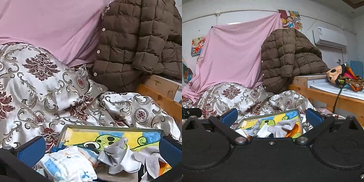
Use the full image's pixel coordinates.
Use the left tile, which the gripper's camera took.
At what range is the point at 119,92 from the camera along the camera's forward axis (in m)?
0.969

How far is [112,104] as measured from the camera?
84.3cm

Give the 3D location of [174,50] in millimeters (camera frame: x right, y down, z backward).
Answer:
(482, -237, -931)

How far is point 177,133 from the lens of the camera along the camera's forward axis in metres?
0.612

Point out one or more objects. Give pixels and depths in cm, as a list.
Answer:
- pink sheet (53, 11): 107.4 cm
- crumpled grey sock (114, 153): 41.8 cm
- brown quilted jacket (142, 43): 87.3 cm
- white printed cloth (72, 165): 38.2 cm

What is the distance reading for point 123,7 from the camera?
37.10 inches

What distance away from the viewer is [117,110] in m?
0.800

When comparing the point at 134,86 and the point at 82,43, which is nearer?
the point at 134,86

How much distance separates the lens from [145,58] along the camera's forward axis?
84.3cm

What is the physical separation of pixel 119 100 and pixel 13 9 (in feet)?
2.845

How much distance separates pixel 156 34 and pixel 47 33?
26.78 inches

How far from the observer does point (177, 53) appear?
3.073ft

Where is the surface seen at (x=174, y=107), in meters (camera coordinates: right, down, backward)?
(0.356, 0.070, -0.690)

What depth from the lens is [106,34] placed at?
101.7 centimetres

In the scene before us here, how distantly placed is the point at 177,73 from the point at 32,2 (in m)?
0.992

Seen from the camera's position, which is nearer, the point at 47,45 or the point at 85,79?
the point at 85,79

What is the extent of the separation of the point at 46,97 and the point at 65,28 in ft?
2.070

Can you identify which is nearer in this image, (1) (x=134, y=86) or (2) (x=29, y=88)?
(2) (x=29, y=88)
